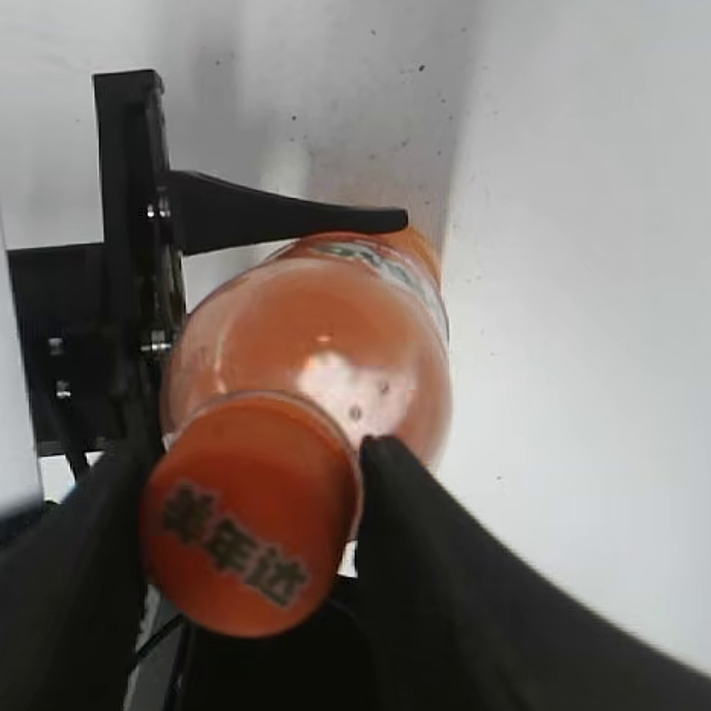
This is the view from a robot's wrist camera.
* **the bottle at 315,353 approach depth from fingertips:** 1 inch
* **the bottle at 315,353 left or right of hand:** right
